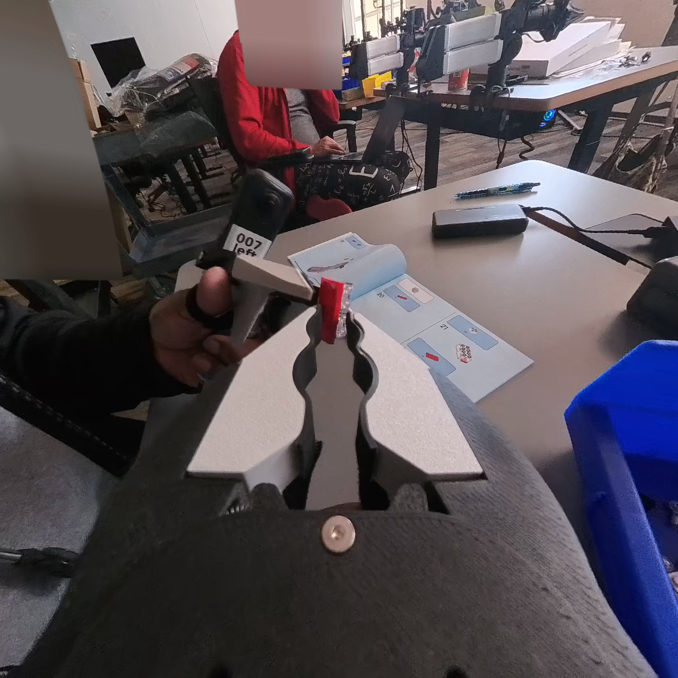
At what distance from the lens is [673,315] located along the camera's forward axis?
25.3 centimetres

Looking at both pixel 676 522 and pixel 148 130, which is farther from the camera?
pixel 148 130

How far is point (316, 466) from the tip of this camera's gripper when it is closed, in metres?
0.15

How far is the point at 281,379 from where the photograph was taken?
0.09 metres

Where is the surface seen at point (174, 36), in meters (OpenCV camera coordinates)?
(-2.711, -4.993, 4.701)

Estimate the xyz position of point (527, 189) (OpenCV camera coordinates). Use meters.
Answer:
(0.337, -0.268, 0.508)

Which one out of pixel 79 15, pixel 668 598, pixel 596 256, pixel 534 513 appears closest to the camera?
pixel 534 513

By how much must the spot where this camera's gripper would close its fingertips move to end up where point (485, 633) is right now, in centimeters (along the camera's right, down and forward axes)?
(2.2, 5.7, -11.2)

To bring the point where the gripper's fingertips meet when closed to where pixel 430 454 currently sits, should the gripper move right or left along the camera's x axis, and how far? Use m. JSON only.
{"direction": "right", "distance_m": 0.024}

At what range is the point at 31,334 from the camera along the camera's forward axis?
27.1cm

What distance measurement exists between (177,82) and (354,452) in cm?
168.8

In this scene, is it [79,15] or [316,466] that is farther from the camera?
[79,15]

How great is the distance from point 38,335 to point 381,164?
139.3cm

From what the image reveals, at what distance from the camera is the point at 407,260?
0.42m

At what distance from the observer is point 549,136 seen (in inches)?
121.41

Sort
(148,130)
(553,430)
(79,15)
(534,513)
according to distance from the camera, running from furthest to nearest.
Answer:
(79,15) → (148,130) → (553,430) → (534,513)

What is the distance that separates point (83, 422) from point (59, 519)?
0.10m

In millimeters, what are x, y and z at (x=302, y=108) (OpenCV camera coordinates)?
(-160, -1008, 1243)

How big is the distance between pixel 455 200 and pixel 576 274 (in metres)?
0.27

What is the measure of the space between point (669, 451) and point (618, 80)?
128.8 centimetres

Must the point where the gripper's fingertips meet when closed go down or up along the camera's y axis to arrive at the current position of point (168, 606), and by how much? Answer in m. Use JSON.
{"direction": "down", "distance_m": 0.054}

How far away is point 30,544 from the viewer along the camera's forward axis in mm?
205

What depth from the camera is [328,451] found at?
248 millimetres

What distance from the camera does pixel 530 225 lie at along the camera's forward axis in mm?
434

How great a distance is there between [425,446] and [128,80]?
2043 millimetres

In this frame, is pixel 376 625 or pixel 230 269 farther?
pixel 230 269

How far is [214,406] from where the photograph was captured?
0.262ft
